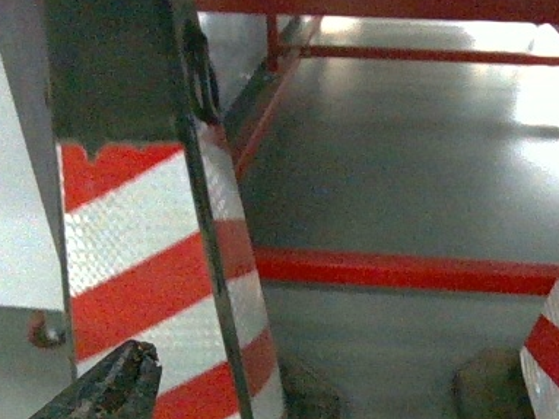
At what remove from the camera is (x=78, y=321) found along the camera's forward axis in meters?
0.516

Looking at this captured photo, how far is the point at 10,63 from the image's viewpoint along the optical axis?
72.7 cm

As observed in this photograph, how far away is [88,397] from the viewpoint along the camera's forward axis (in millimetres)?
94

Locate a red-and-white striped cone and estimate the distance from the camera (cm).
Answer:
(148, 250), 48.3 cm

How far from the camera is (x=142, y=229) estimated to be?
18.75 inches

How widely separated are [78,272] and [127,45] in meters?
0.187

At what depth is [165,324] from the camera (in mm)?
511

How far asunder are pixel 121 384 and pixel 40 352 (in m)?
0.932

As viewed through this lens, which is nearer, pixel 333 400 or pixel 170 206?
pixel 170 206

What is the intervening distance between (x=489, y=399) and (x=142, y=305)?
0.538m

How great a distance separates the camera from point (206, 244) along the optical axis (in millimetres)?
479

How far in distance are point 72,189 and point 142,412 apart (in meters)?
0.404

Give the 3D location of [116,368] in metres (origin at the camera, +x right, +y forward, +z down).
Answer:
(-0.027, 0.102, 0.027)

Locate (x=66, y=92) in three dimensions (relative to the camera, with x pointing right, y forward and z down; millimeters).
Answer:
(-150, 440, -83)

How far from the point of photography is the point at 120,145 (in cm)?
45.1

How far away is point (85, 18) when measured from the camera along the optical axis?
0.423 meters

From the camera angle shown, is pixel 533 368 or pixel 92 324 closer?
pixel 92 324

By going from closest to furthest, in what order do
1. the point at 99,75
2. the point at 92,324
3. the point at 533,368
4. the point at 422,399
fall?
1. the point at 99,75
2. the point at 92,324
3. the point at 533,368
4. the point at 422,399
